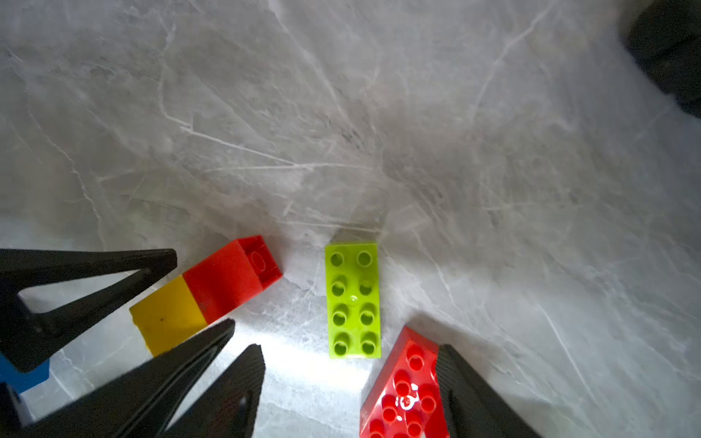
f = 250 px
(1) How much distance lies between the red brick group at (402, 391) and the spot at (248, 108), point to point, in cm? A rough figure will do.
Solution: About 19 cm, straight-line.
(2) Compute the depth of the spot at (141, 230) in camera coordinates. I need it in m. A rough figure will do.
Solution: I'd estimate 0.18 m.
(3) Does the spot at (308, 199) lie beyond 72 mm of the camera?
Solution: yes
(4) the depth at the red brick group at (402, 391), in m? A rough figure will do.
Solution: 0.14 m.
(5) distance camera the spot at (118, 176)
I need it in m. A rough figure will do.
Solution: It's roughly 0.18 m from the lens.
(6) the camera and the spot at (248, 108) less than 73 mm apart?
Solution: no
